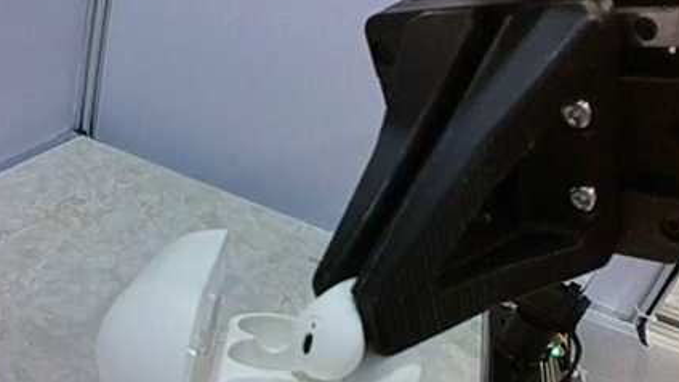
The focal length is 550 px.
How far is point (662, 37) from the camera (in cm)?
9.9
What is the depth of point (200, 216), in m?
0.759
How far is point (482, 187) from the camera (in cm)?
8.8
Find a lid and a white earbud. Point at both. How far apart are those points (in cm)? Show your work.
Lid: at (154, 346), depth ~ 7.0 cm
White earbud: at (327, 350), depth ~ 8.4 cm
Difference in the image plane ~ 2.6 cm
Depth difference = 8.4 - 7.0 = 1.4 cm
Distance = sqrt(difference in the image plane**2 + depth difference**2) = sqrt(2.6**2 + 1.4**2) = 3.0 cm
